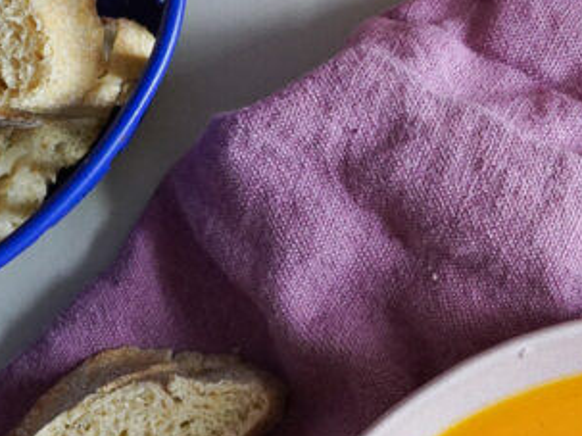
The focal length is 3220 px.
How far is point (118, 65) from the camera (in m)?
0.815
